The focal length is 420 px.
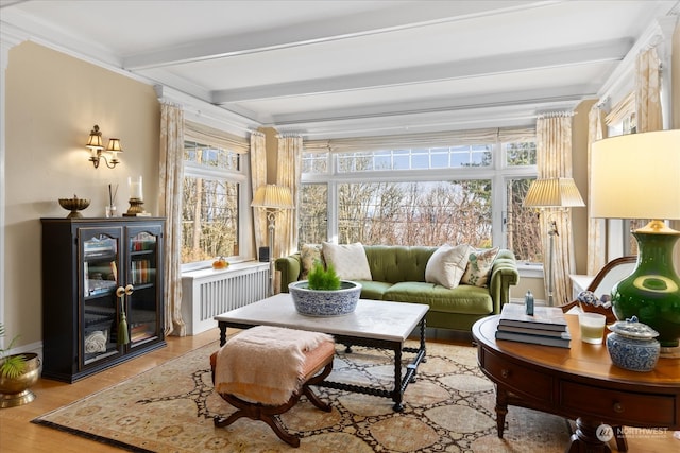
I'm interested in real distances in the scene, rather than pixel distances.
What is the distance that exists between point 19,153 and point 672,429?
3.79 m

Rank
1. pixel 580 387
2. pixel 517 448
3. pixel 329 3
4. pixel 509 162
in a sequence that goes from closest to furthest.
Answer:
1. pixel 580 387
2. pixel 517 448
3. pixel 329 3
4. pixel 509 162

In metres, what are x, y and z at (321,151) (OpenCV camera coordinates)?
(-0.25, -1.01, 5.61)

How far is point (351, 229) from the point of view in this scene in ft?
18.4

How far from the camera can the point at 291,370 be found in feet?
6.83

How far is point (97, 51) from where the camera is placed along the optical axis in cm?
342

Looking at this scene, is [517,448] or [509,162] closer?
[517,448]

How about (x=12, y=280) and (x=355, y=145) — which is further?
(x=355, y=145)

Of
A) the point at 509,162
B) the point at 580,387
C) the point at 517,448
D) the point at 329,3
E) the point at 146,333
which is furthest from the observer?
the point at 509,162

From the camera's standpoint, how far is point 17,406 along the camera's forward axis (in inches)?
101

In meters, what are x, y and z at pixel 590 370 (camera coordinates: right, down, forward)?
(0.80, 0.46, 1.33)

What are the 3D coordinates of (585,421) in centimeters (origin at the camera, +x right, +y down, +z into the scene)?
(100, 80, 171)

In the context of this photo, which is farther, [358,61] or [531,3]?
[358,61]

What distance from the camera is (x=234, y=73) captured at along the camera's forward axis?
407cm

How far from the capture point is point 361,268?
4.77 metres

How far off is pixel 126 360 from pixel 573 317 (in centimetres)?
321

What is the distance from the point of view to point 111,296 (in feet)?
10.8

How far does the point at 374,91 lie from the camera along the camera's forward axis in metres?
4.55

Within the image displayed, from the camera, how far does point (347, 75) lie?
415 centimetres

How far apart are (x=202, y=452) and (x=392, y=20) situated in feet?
9.12

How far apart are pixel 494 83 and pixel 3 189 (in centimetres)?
427

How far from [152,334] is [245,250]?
199 cm

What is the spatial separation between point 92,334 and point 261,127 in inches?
135
